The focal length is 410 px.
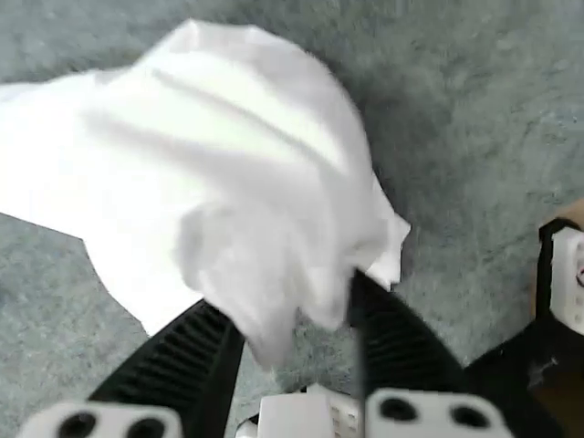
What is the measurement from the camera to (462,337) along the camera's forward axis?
252mm

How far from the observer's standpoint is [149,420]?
0.238ft

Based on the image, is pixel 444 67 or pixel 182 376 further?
pixel 444 67

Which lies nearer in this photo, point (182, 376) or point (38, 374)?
point (182, 376)

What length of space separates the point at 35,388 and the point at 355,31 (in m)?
0.302

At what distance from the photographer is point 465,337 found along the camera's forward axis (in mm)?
252

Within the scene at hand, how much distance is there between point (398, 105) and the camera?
0.753 ft

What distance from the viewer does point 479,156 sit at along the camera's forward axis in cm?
23.2

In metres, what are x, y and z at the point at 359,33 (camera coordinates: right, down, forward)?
(0.042, -0.098, 0.224)

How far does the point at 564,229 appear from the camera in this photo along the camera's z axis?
0.762 feet

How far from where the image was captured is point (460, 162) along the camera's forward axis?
23.3cm

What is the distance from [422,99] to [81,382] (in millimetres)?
276

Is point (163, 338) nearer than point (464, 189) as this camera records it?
Yes

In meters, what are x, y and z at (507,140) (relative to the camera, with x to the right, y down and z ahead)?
(0.124, -0.041, 0.229)

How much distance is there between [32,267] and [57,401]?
0.307 ft

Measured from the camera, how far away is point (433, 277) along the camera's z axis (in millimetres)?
246

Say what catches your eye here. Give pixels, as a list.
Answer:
- white shirt (229, 182)

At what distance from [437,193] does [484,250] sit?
4.3cm
